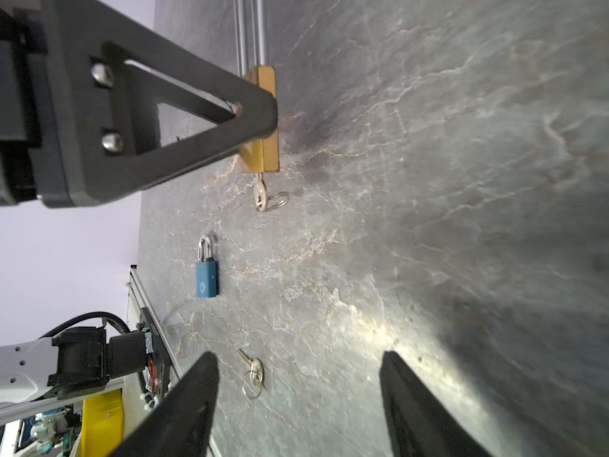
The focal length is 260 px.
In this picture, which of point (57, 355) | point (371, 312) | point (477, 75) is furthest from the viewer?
point (57, 355)

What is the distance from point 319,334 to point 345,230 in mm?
62

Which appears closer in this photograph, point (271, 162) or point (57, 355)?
point (271, 162)

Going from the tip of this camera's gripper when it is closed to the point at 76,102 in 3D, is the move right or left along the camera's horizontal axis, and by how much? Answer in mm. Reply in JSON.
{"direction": "left", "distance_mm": 72}

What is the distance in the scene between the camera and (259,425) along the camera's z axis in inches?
8.14

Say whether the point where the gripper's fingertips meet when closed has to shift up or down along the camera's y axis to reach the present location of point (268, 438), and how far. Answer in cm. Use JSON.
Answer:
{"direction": "down", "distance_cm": 10.0}

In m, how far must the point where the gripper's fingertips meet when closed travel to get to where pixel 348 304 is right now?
0.054

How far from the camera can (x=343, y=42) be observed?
0.147 metres

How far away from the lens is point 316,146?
0.163 metres

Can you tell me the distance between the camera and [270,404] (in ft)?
0.640

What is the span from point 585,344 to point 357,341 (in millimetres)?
84

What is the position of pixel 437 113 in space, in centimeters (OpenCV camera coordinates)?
(5.6, -4.6, 10.8)

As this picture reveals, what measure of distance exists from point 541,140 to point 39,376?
1.683ft

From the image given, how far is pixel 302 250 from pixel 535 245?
0.379ft

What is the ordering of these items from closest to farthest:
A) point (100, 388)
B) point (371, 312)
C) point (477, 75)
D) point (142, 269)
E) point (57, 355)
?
point (477, 75) < point (371, 312) < point (57, 355) < point (100, 388) < point (142, 269)

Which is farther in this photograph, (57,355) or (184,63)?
(57,355)

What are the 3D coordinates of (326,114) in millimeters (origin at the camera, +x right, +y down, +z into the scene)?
(13, -66, 157)

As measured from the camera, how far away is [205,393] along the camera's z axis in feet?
0.280

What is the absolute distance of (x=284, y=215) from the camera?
18.6cm

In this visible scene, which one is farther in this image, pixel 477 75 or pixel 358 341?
pixel 358 341

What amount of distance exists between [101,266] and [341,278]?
740 mm

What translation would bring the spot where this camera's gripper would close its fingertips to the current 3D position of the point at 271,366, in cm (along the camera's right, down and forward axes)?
(-2.2, 4.9, 9.9)

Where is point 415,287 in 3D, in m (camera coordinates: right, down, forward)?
(0.049, 0.024, 0.115)

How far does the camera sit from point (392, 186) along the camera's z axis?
0.405 feet

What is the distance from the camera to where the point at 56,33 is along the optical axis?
76 millimetres

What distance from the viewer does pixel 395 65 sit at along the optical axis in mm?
123

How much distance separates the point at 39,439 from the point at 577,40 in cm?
153.9
